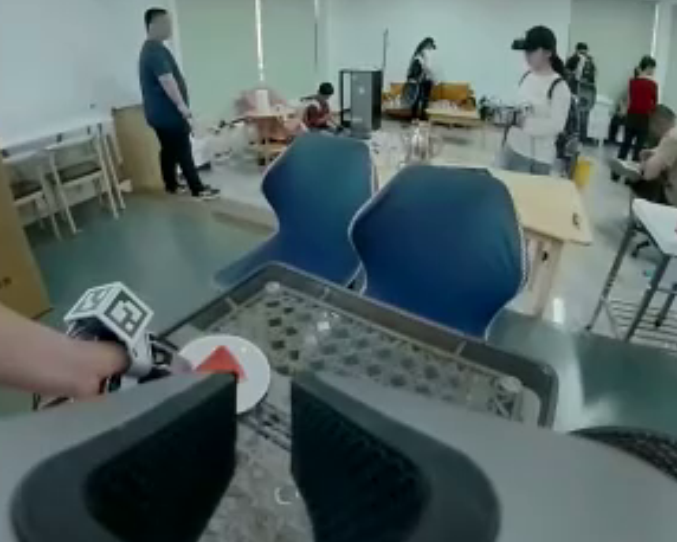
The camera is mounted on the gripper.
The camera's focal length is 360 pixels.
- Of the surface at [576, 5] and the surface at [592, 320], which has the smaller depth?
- the surface at [592, 320]
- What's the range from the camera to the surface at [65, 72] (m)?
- 2.05 meters
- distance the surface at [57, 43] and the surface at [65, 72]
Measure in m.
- 0.24 meters
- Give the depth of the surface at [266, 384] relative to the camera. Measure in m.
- 0.52 meters
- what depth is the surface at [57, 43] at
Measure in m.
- 1.90 meters
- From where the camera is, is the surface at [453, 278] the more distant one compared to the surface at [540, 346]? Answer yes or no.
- no
